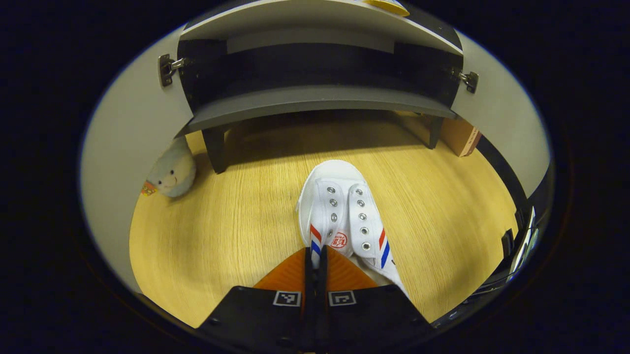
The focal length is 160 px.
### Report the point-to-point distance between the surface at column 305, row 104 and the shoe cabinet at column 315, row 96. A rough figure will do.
23 mm

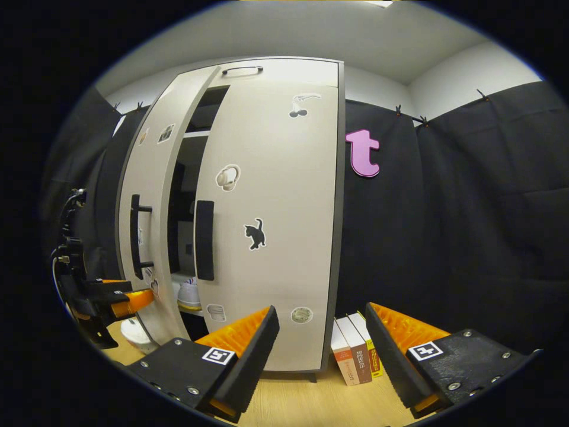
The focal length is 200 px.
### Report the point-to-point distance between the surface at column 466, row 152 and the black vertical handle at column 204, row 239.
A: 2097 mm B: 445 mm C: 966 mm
C

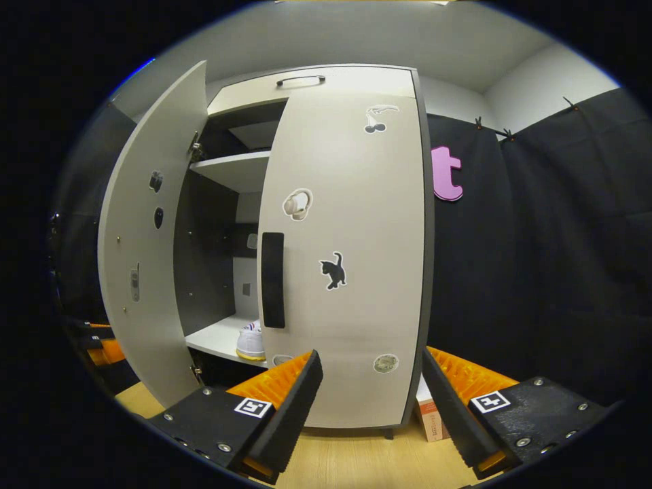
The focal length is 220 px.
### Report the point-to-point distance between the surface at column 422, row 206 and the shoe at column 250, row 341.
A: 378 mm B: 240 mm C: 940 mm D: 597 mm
A

